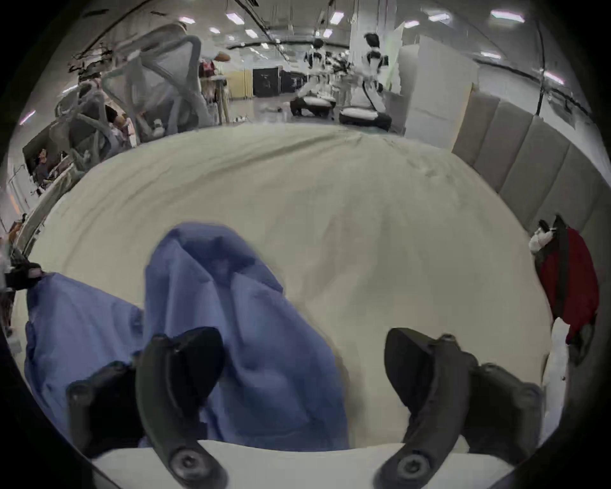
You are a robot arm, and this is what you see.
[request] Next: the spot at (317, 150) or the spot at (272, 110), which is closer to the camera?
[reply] The spot at (317, 150)
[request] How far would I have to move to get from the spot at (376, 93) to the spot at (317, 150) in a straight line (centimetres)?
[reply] 242.1 centimetres
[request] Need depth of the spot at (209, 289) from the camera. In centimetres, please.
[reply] 17.4 centimetres
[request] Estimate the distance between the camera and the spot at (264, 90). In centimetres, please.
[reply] 502.4 centimetres
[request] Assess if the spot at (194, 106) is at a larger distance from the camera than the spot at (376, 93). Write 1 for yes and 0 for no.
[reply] 0
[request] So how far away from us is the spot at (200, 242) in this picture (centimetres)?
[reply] 16.6 centimetres
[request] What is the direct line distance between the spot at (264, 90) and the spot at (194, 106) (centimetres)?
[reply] 675.5 centimetres
